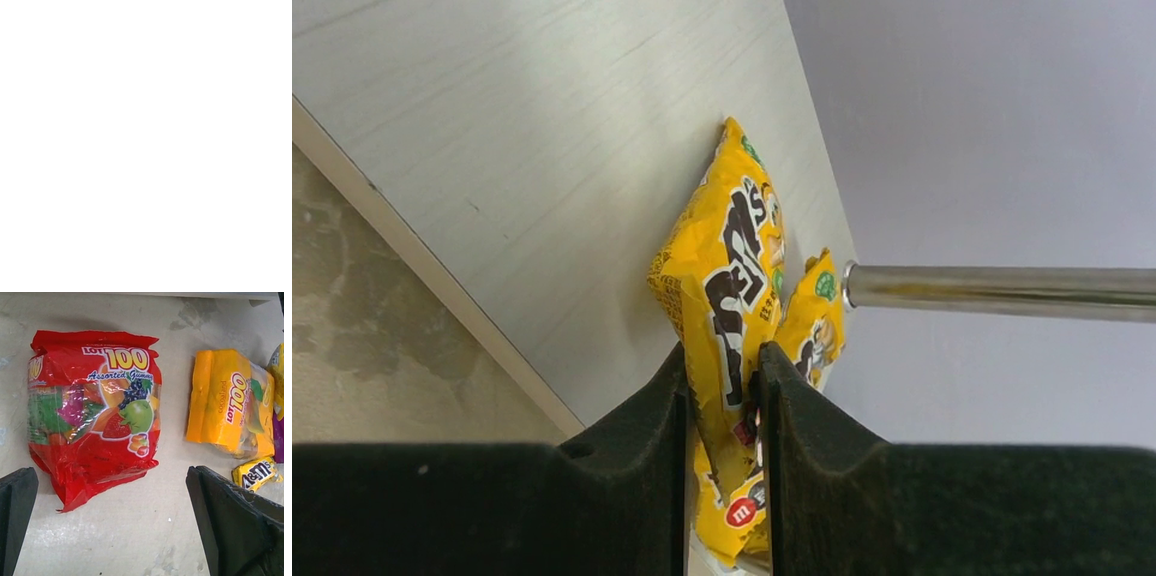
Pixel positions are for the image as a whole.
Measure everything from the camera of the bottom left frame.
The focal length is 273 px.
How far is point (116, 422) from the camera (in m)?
0.261
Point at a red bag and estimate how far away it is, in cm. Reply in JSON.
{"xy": [93, 414], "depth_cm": 23.4}
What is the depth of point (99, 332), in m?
0.256
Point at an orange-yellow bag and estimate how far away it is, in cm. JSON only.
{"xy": [229, 402], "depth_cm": 34.9}
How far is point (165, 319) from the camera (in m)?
0.378
